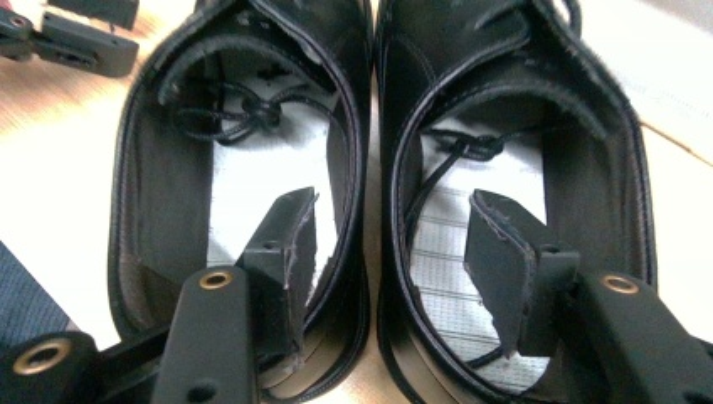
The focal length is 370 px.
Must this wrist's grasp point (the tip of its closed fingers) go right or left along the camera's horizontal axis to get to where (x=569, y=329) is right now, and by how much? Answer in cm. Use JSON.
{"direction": "right", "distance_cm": 3.2}

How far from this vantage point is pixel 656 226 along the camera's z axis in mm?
190

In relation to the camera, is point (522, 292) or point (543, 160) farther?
point (543, 160)

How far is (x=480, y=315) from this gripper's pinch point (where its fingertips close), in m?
0.079

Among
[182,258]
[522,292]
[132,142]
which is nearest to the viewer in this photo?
[522,292]

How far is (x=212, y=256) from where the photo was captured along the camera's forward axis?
16.5cm

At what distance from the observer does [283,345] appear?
75mm

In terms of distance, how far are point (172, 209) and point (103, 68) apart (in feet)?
0.354

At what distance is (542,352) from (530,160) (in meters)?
0.129

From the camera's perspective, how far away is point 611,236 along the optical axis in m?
0.112

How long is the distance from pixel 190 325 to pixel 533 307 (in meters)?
0.064

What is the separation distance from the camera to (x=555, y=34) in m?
0.100

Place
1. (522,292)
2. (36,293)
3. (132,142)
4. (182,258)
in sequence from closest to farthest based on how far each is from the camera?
(522,292)
(132,142)
(182,258)
(36,293)

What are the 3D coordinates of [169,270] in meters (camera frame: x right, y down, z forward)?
(-0.065, 0.024, 0.126)

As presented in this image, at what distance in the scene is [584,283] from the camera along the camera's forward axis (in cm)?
6.8

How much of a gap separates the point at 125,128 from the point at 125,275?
0.045m

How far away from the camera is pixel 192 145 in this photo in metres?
0.160

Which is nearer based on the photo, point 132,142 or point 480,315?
point 132,142

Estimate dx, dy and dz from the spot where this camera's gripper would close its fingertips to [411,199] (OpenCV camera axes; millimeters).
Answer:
(16, -7, 50)

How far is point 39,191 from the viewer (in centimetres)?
20.3

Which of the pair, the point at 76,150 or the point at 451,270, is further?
the point at 76,150

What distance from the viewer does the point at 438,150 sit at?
7.11 inches

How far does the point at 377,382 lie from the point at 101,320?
0.139 metres

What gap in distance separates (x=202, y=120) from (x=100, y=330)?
0.116m

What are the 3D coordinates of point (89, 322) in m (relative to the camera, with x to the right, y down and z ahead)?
(-0.133, 0.060, 0.181)

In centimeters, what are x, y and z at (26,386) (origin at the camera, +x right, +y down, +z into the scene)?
(-4.4, 2.5, 4.9)

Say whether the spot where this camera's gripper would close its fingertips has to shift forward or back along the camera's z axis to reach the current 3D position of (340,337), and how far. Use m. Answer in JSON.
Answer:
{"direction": "forward", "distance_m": 0.023}
